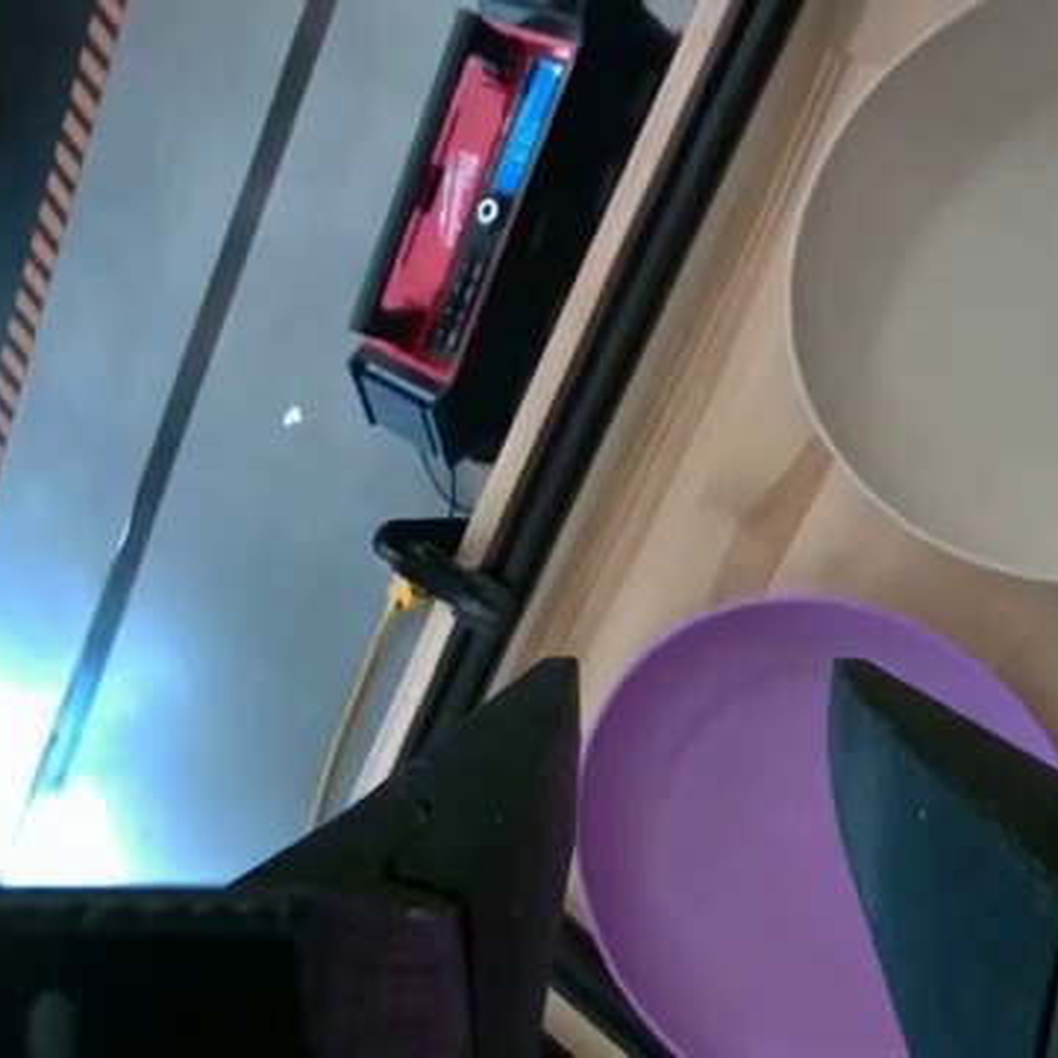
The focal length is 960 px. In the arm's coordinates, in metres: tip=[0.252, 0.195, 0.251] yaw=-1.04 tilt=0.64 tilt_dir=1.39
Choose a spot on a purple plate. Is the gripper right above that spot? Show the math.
Purple plate: pixel (712, 862)
Where the gripper would land: (1027, 621)
Offset right in the picture ≈ -0.120 m
Offset up in the picture ≈ -0.099 m
Picture right, in the arm's axes = (cos(yaw), sin(yaw)) = (cos(-1.04), sin(-1.04)) = (0.506, -0.862)
Picture up, in the arm's axes = (-sin(yaw), cos(yaw)) = (0.862, 0.506)
Move = offset right × picture right + offset up × picture up = -0.120 × (0.506, -0.862) + (-0.099) × (0.862, 0.506) = (-0.146, 0.053) m
New position = tip + move = (0.252, 0.195) + (-0.146, 0.053) = (0.106, 0.248) m
Distance to move = √((-0.146)² + 0.053²) = 0.155 m
Lined up (within 0.02 m)? 0.155 ≥ 0.02, so no
